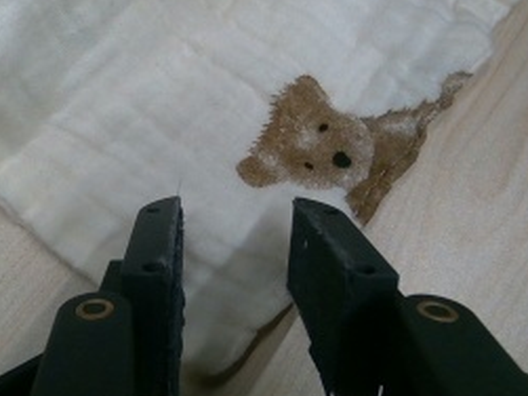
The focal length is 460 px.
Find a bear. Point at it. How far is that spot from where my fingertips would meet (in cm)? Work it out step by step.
Where the fingertips would meet: pixel (236, 239), depth: about 11.4 cm
Bear: pixel (322, 148), depth: about 12.6 cm
Ahead = object depth - fingertip depth = 12.6 - 11.4 = 1.2 cm
Right of the fingertips: about 2.5 cm
Down from the fingertips: about -2.4 cm
Straight-line distance = sqrt(ahead^2 + right^2 + down^2) = sqrt(1.2^2 + 2.5^2 + (-2.4)^2) = 3.7 cm
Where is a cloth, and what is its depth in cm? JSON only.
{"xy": [93, 70], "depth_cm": 13.1}
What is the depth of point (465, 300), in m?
0.117
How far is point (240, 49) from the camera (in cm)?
13.6
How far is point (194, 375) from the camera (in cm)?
10.7
